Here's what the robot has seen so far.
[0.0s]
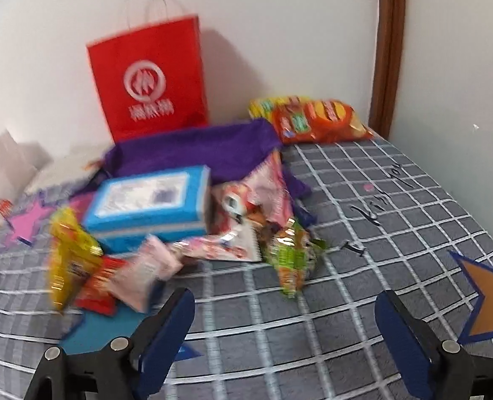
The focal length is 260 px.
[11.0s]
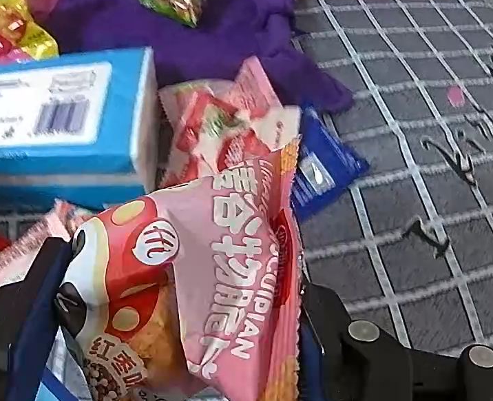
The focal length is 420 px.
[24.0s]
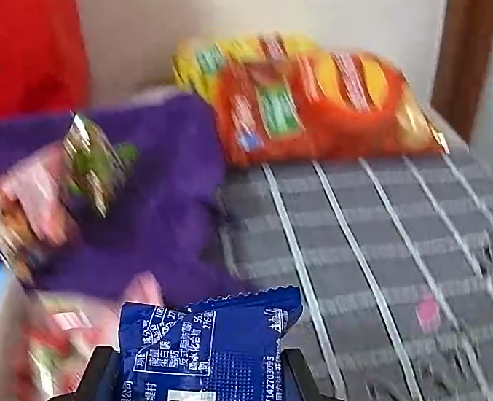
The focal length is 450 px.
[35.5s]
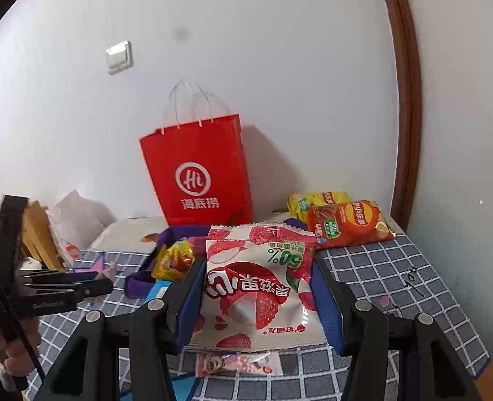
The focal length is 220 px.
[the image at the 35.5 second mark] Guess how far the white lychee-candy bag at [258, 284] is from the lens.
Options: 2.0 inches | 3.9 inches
3.9 inches
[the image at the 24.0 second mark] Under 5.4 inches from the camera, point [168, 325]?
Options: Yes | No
Yes
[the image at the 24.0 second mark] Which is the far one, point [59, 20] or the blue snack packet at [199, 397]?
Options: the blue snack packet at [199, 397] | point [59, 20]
point [59, 20]
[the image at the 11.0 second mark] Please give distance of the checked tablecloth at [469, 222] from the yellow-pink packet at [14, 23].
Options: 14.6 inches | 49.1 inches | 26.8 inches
14.6 inches
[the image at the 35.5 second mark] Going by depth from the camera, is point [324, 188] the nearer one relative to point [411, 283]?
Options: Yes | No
No
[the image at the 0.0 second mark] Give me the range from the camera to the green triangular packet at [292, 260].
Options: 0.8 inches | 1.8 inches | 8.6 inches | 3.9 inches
8.6 inches
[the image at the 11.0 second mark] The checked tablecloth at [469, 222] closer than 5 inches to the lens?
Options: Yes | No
No
